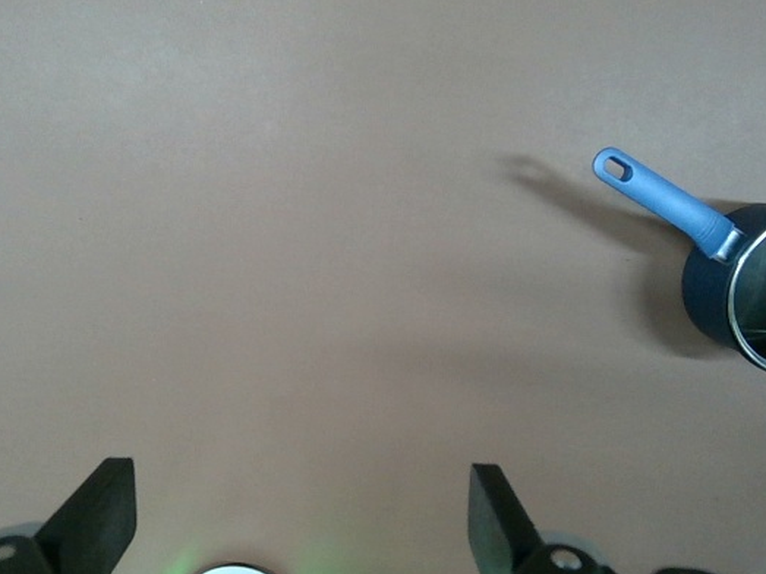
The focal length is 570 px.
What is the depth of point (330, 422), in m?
0.66
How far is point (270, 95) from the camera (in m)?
0.58
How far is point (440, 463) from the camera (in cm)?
66.8
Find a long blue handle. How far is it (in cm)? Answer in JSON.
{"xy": [712, 232], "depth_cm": 51.9}
